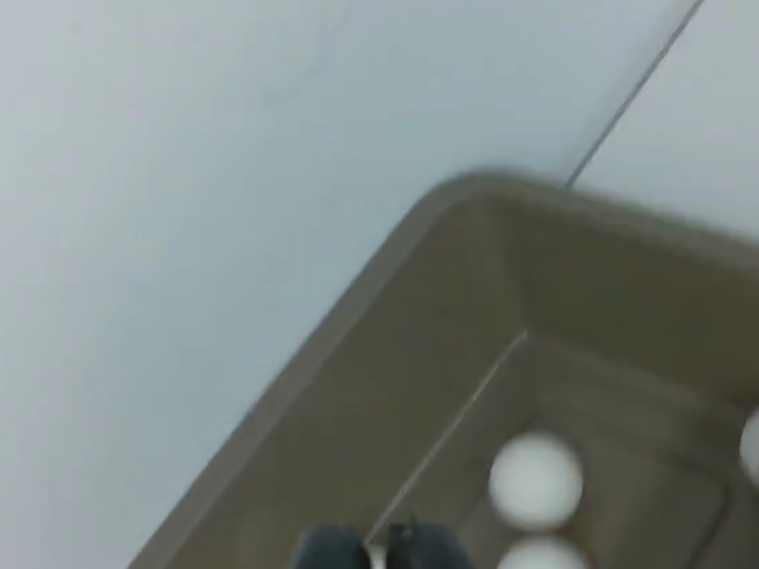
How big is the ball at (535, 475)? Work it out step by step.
Actual size ≈ 4.2 cm
Opposite edges: (535, 432), (535, 531)
Size in pixels = 531 - 432 = 99 px
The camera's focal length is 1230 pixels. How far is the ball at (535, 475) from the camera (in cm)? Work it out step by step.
Distance = focal length · actual size / size in pixels = 1230 · 4.2 / 99 = 52.2 cm
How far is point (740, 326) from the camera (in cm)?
51.1
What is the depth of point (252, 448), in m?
0.496
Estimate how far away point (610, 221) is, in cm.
52.1
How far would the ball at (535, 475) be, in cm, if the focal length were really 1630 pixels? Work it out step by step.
Distance = focal length · actual size / size in pixels = 1630 · 4.2 / 99 = 69.2 cm
